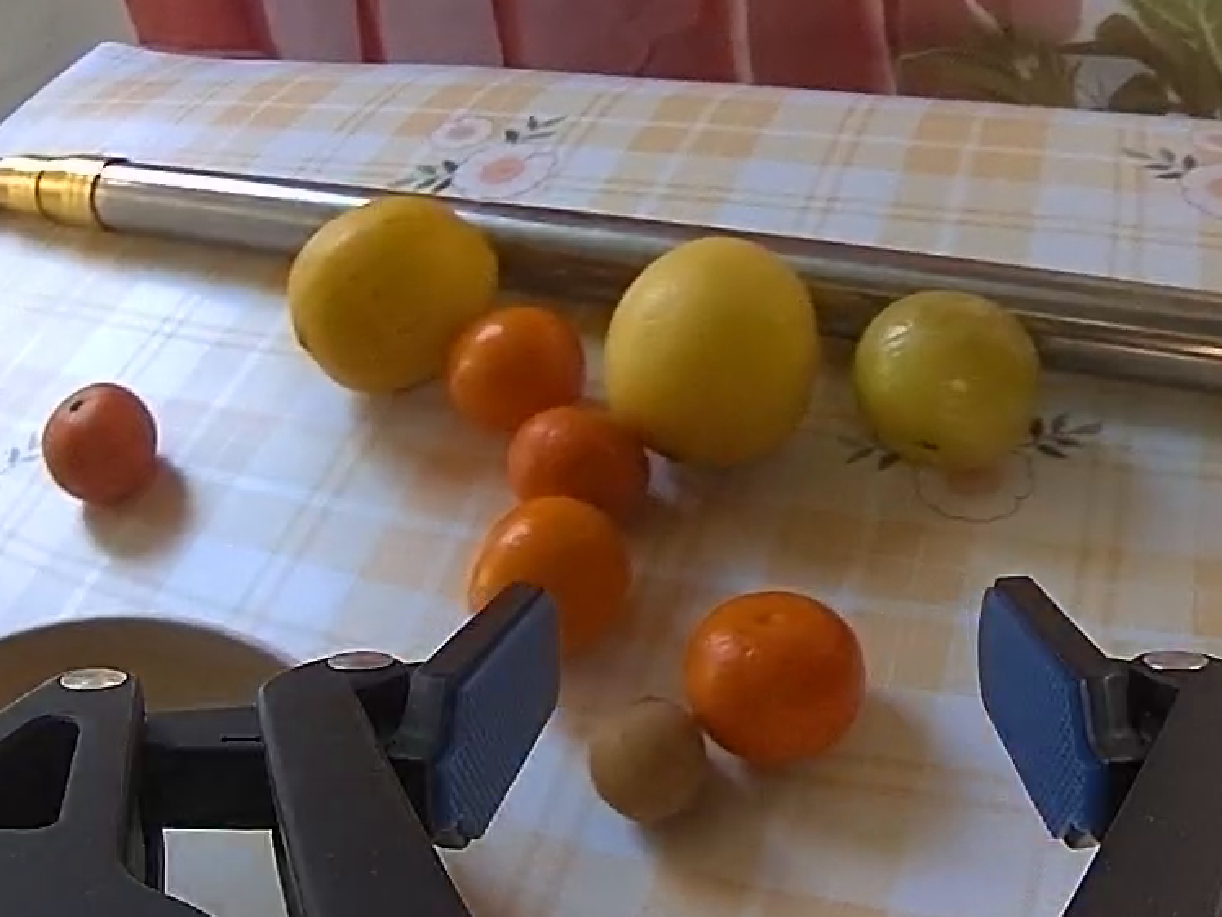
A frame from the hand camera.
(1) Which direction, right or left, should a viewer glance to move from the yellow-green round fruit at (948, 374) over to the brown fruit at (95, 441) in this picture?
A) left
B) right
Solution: A
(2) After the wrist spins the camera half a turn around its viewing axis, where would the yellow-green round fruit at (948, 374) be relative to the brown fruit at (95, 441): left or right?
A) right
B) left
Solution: B
